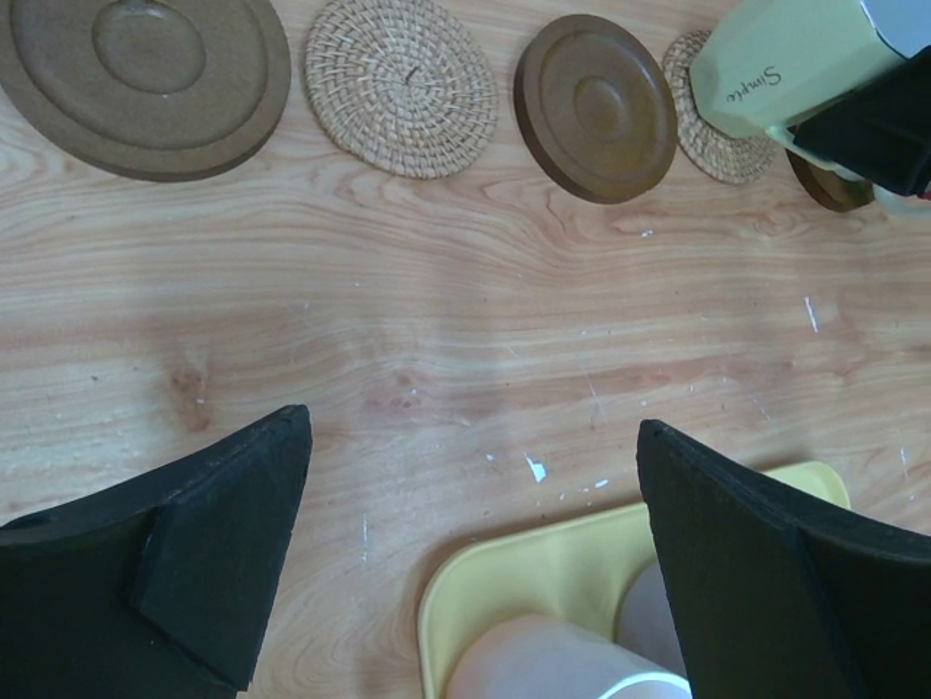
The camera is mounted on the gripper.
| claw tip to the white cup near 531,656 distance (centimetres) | 13.4 |
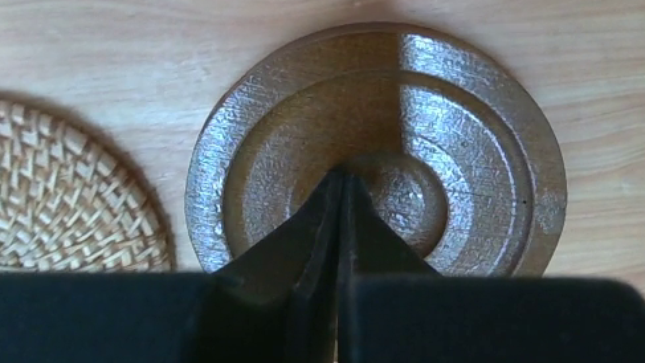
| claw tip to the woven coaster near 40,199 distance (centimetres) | 9.0 |
